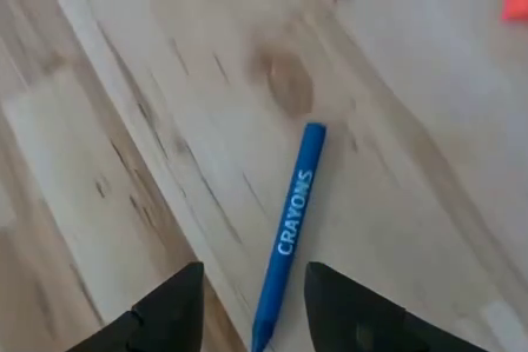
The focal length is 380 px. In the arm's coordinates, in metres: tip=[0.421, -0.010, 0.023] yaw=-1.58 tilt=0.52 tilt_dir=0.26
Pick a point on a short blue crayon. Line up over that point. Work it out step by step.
Short blue crayon: pixel (290, 240)
Spot straight below the gripper: (267, 280)
Offset right in the image ≈ 0.009 m
Offset up in the image ≈ 0.014 m
Image right, in the arm's axes = (cos(yaw), sin(yaw)) = (cos(-1.58), sin(-1.58)) = (-0.009, -1.000)
Image up, in the arm's axes = (-sin(yaw), cos(yaw)) = (1.000, -0.009)
Move = offset right * image right + offset up * image up = 0.009 * (-0.009, -1.000) + 0.014 * (1.000, -0.009) = (0.014, -0.009) m
Target = tip + move = (0.421, -0.010) + (0.014, -0.009) = (0.435, -0.019) m
Distance to move = sqrt(0.014^2 + (-0.009)^2) = 0.017 m
Lined up before moving (within 0.02 m)? 0.017 < 0.02, so yes
